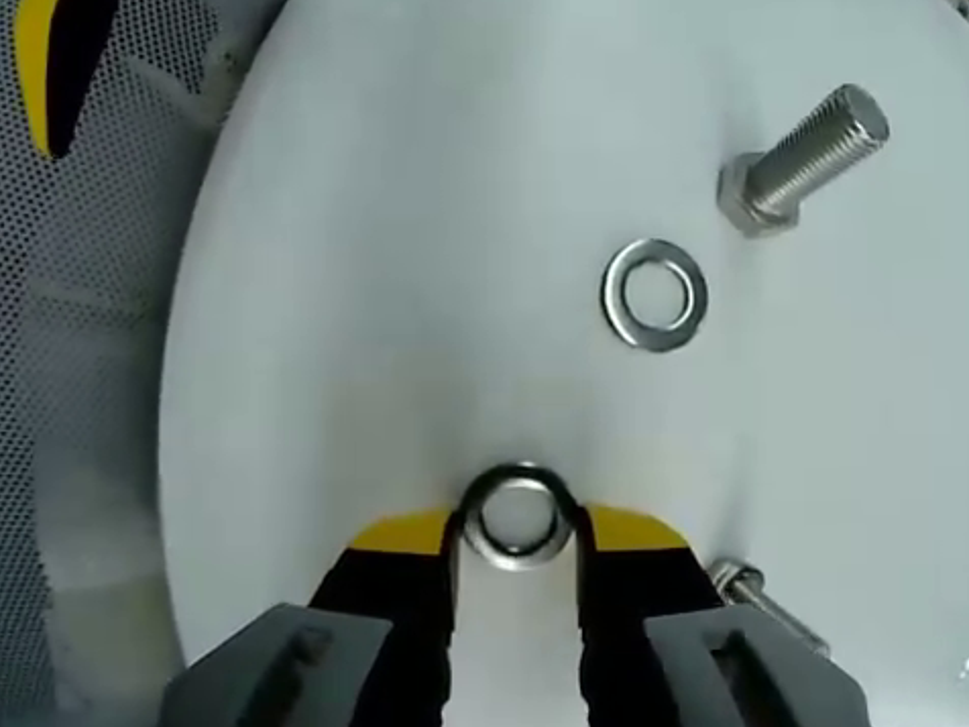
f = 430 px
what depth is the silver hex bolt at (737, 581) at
The silver hex bolt at (737, 581) lies at roughly 10.6 cm from the camera.
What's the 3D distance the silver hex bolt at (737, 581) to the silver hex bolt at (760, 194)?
Going straight from the silver hex bolt at (737, 581) to the silver hex bolt at (760, 194) covers 12.6 cm.
